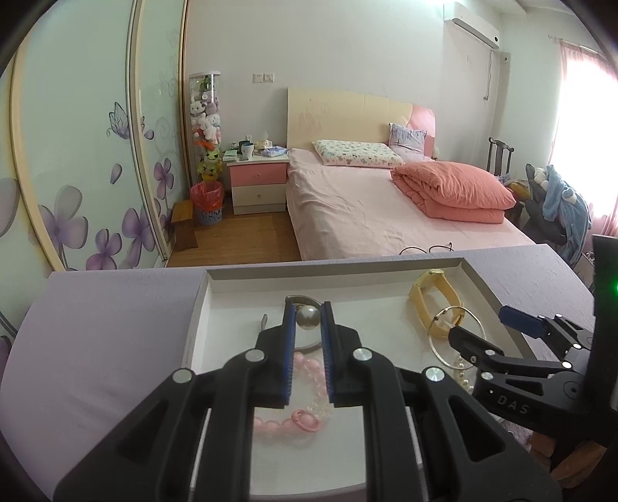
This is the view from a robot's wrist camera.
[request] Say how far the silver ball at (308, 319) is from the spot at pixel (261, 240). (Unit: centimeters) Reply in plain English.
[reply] The straight-line distance between the silver ball at (308, 319) and the spot at pixel (261, 240) is 152.2cm.
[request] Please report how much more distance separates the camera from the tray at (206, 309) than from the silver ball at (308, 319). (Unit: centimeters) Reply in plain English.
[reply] Relative to the camera, the tray at (206, 309) is deeper than the silver ball at (308, 319) by 9.4cm.
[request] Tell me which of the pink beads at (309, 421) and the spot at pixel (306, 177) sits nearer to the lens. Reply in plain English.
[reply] Out of the pink beads at (309, 421) and the spot at pixel (306, 177), closest to the camera is the pink beads at (309, 421).
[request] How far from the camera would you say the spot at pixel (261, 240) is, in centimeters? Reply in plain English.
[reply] The spot at pixel (261, 240) appears at a camera distance of 160.5cm.
